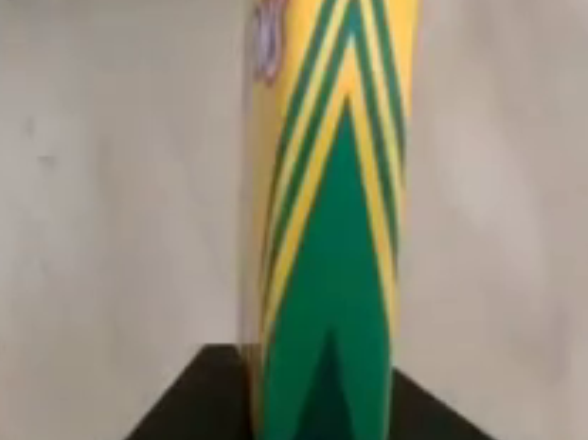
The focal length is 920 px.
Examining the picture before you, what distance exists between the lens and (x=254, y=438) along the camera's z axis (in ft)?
0.260

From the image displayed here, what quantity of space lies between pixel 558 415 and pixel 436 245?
3.7 centimetres

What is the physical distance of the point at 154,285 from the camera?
148 millimetres

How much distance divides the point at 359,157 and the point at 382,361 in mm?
15

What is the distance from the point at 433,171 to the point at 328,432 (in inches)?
4.05

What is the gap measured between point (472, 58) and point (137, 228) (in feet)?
0.228

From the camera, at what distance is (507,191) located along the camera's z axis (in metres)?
0.171

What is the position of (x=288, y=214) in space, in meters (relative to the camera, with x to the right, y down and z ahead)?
(-0.001, 0.000, 0.069)

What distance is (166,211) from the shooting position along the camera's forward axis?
0.494 ft

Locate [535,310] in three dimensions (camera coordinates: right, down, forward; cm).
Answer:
(4.2, 1.6, 17.0)

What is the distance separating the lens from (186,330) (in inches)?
5.87

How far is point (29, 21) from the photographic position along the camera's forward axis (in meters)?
0.147

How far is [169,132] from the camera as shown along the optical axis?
0.153 metres

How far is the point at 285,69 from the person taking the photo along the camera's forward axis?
6.9cm

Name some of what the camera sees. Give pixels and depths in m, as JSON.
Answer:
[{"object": "yellow box", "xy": [333, 46], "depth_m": 0.068}]
